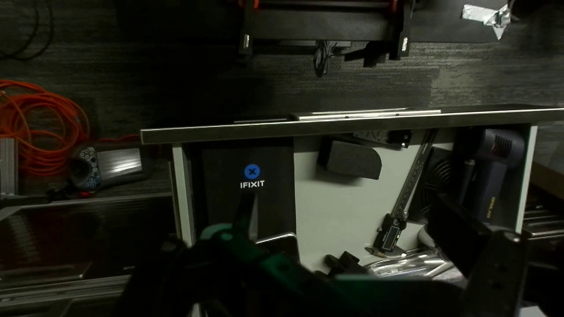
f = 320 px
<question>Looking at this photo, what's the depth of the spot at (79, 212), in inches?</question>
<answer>39.7 inches.</answer>
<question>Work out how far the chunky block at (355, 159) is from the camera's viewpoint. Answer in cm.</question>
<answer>44.7 centimetres.</answer>
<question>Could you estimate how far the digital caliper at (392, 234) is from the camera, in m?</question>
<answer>0.523 metres.</answer>
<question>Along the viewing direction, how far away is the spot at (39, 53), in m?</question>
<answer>1.138 metres.</answer>
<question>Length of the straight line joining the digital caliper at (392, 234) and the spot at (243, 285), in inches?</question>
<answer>18.6 inches.</answer>
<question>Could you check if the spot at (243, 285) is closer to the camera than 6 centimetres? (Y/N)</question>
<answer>N.</answer>
